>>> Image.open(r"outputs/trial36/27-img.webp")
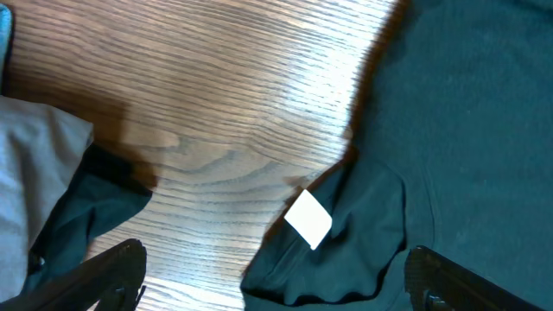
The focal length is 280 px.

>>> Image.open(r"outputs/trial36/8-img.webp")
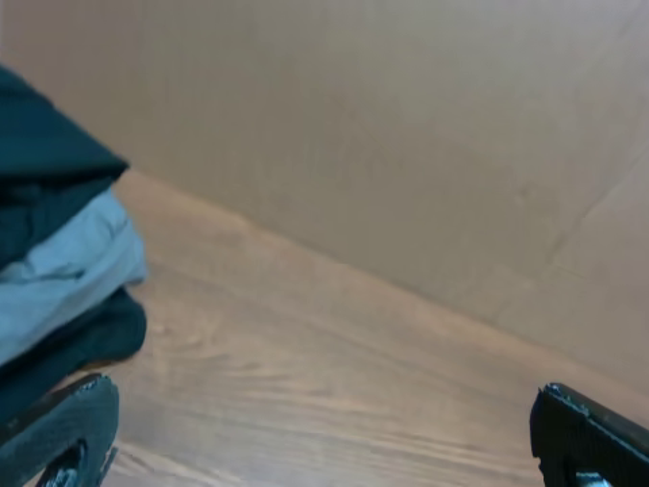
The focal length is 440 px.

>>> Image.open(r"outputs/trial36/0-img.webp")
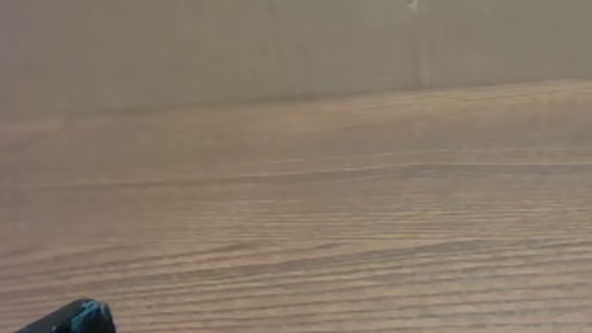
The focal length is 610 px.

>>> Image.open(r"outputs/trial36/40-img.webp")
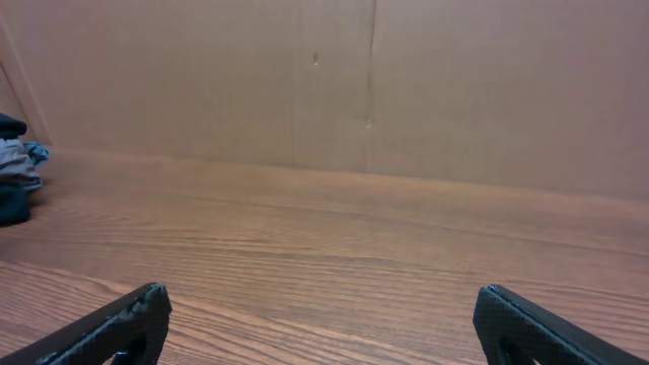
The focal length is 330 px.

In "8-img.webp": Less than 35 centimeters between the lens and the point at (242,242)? No.
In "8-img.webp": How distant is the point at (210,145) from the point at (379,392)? 39.0 centimeters.
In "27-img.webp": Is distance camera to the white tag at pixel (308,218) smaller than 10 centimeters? No.
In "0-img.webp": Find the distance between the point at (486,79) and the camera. 60.3 centimeters.
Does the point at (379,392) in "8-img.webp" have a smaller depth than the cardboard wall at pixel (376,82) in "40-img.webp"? Yes.
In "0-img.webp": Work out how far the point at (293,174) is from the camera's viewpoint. 53.4 centimeters.
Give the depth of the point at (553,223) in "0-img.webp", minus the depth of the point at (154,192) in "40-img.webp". -19.6 centimeters.
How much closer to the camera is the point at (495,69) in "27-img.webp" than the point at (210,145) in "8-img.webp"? 42.2 centimeters.
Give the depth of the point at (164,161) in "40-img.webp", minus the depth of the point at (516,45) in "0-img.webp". 15.2 centimeters.
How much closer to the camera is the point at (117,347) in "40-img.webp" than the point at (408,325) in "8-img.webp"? 54.6 centimeters.
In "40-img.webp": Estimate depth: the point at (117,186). 61.1 centimeters.
